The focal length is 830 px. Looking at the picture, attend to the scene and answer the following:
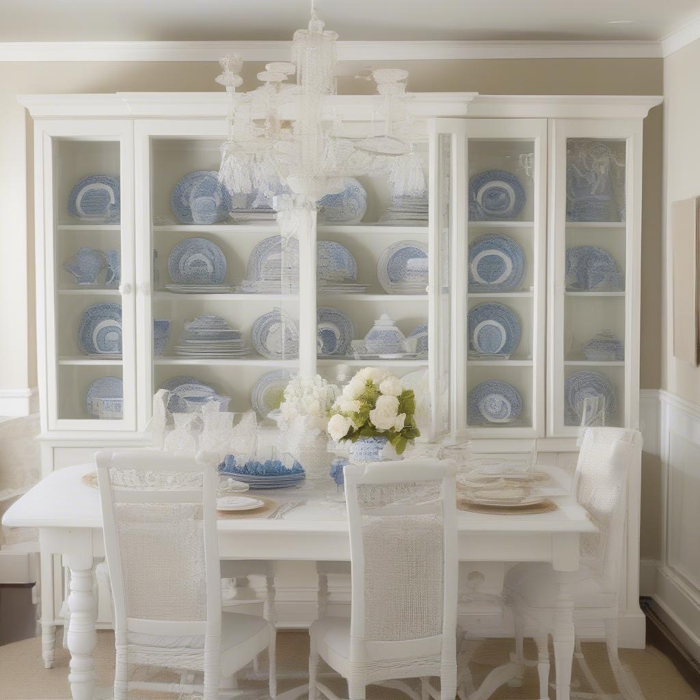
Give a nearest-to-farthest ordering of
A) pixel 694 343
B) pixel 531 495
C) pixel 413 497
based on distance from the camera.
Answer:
pixel 413 497 → pixel 531 495 → pixel 694 343

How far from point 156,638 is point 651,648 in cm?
217

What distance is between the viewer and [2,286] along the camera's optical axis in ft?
12.4

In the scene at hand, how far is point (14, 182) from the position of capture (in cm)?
374

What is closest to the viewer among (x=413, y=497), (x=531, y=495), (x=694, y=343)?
(x=413, y=497)

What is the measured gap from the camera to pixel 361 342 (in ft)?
11.9

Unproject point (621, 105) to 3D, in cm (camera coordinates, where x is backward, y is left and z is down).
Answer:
(-340, -111, -100)

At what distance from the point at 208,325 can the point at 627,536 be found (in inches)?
78.7

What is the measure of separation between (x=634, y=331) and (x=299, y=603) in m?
1.84

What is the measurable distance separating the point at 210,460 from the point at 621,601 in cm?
215

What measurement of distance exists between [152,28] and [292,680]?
2673 mm

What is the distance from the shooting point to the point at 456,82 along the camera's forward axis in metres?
3.69

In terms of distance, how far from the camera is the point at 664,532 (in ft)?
12.3

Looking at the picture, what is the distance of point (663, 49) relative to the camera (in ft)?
11.9

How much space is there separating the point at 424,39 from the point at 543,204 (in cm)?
91

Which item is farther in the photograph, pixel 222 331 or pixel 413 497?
pixel 222 331

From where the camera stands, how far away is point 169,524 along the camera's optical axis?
7.36 feet

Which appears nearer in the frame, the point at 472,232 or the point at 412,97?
the point at 412,97

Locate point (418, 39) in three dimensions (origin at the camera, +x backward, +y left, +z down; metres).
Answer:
(-3.62, -0.30, -1.35)

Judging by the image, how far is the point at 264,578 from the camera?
3.59 m

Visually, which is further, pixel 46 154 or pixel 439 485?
pixel 46 154

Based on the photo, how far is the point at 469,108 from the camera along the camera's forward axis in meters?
3.40

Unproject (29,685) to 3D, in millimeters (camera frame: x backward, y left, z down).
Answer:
(-3064, 1183, 1235)
